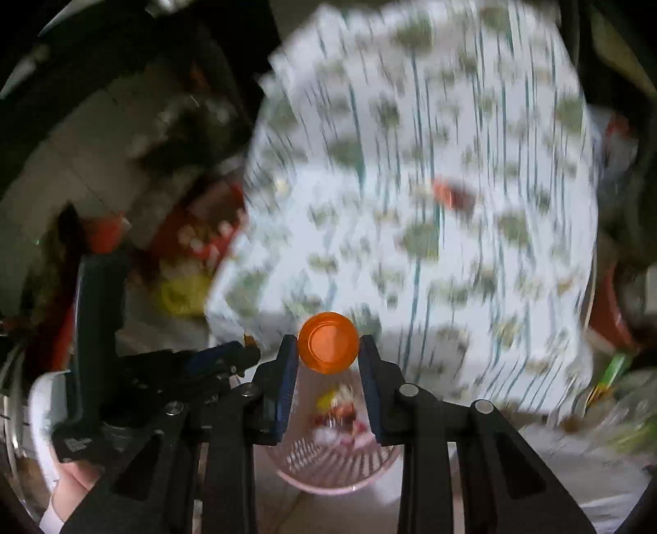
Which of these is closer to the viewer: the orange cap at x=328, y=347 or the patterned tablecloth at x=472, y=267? Should be the orange cap.
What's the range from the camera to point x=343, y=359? 122 millimetres.
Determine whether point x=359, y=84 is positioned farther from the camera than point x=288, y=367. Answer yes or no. Yes.
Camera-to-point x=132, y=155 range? Depth: 475 millimetres.
